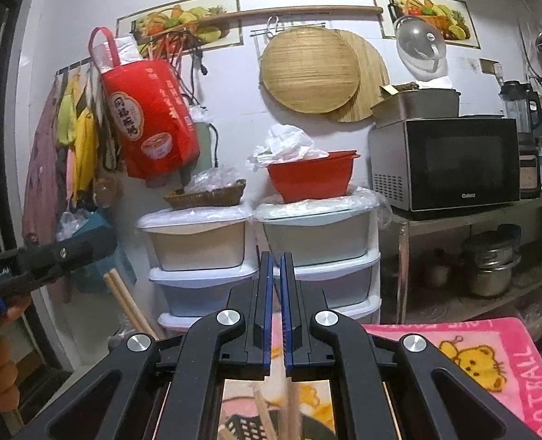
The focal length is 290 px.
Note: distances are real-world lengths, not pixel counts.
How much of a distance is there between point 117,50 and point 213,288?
808 millimetres

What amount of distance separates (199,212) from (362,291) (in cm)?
54.5

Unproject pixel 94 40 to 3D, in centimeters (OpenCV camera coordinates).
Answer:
(-59.1, -56.8, 66.1)

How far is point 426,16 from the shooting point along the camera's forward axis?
936 mm

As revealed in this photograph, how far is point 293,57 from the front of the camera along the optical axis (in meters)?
0.968

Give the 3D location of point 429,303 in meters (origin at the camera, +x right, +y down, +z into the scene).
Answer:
(0.576, 0.322, 0.903)

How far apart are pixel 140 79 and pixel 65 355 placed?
1.505 meters

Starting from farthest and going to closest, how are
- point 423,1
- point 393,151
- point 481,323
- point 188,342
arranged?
point 423,1
point 393,151
point 481,323
point 188,342

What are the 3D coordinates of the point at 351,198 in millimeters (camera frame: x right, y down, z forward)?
(214, -55, 736)

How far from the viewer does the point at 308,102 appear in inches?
39.04

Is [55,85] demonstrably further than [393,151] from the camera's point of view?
Yes

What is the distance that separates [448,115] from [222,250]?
0.799 meters

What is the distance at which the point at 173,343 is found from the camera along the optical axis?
7.7 centimetres

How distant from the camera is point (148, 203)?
1085mm

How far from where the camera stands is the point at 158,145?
863mm

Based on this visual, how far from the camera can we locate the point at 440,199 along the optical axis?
710 mm

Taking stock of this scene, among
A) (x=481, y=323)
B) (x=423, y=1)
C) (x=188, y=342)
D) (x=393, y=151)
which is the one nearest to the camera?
(x=188, y=342)

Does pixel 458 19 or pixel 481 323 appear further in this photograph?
pixel 458 19

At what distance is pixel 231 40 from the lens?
984mm

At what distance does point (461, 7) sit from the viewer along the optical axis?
906 mm

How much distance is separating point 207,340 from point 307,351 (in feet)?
0.090

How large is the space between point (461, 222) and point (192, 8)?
1.327m

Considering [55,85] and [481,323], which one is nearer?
[481,323]
